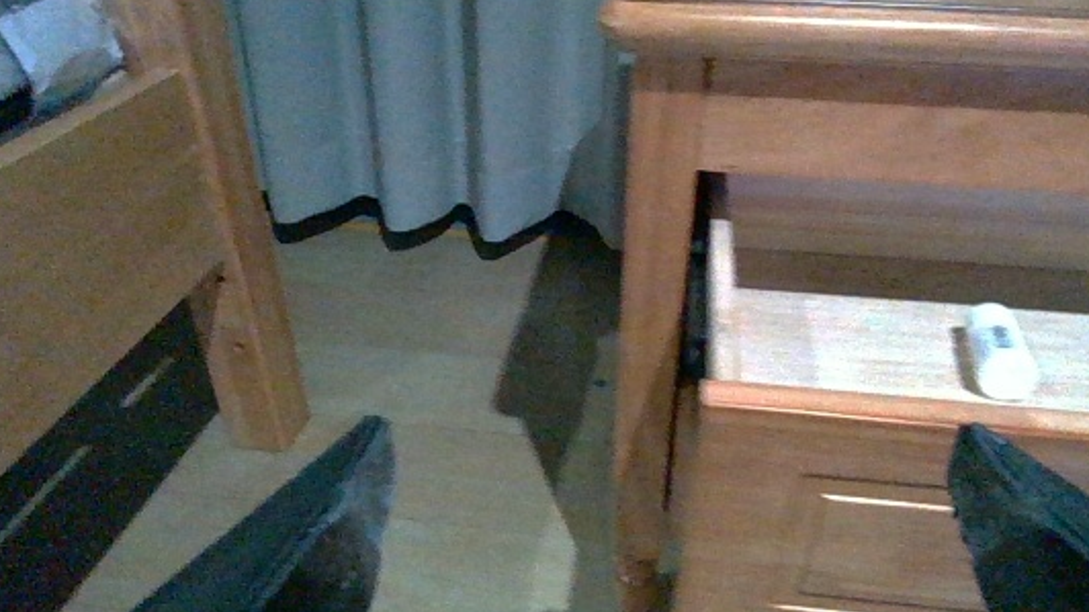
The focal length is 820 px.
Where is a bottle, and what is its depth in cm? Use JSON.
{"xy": [1002, 351], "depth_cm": 46.5}
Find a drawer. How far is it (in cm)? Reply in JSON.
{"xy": [922, 496], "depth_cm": 33.4}
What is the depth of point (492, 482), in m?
0.77
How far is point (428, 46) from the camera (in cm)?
100.7
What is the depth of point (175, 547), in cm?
69.8
